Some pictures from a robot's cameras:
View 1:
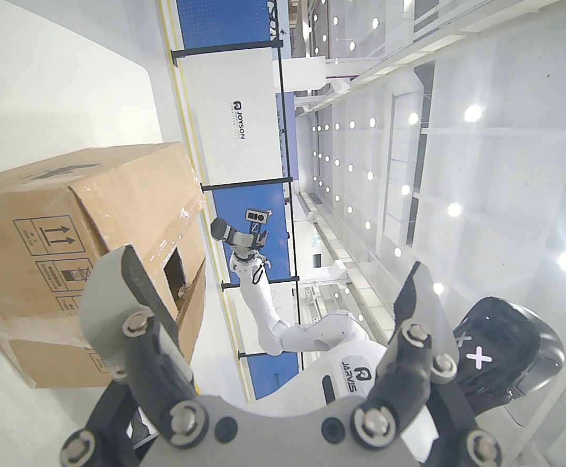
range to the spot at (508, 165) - 3.56m
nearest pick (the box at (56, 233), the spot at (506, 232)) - the box at (56, 233)
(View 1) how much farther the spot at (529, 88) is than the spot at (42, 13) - 2.14m
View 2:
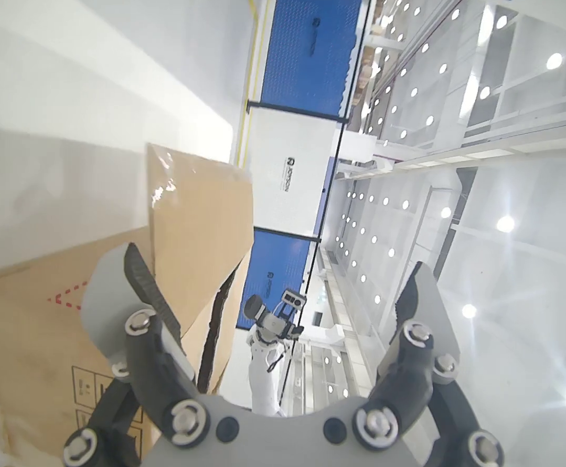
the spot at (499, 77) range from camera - 4.10m
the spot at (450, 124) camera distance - 4.83m
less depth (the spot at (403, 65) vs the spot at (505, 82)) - the spot at (505, 82)
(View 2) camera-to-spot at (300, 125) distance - 2.87m
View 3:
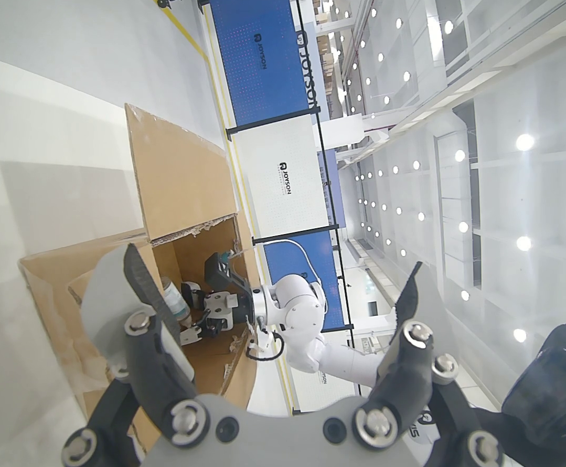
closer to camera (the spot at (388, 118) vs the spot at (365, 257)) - the spot at (388, 118)
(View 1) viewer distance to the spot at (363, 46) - 5.53m
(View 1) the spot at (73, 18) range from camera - 1.23m
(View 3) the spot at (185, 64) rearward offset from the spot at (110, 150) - 1.92m
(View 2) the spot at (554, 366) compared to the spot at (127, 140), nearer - the spot at (127, 140)
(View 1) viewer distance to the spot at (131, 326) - 0.08m
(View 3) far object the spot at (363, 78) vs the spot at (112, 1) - the spot at (363, 78)
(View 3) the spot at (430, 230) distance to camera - 5.81m
